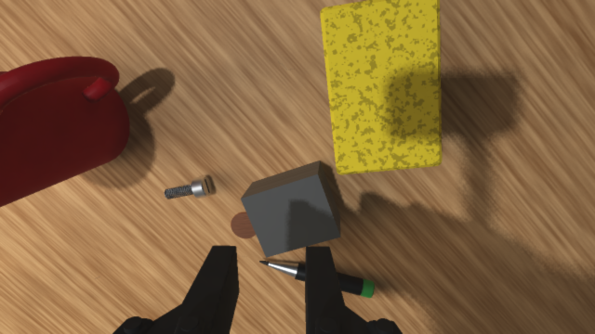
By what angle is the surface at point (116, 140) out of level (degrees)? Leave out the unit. 90
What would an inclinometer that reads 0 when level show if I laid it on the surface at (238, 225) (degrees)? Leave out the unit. 0
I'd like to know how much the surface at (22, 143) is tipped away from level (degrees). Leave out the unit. 90
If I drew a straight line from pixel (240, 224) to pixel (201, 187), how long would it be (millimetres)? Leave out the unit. 42
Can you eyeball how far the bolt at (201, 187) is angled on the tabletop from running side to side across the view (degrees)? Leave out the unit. 13
